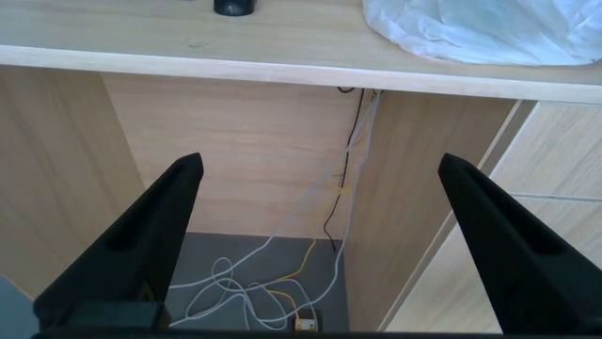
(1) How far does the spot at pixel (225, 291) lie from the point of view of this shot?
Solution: 112.5 centimeters
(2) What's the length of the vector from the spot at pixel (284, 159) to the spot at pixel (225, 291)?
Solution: 53.8 centimeters
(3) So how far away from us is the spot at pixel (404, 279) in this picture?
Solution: 61.3 centimeters
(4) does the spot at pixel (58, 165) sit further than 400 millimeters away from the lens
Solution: Yes
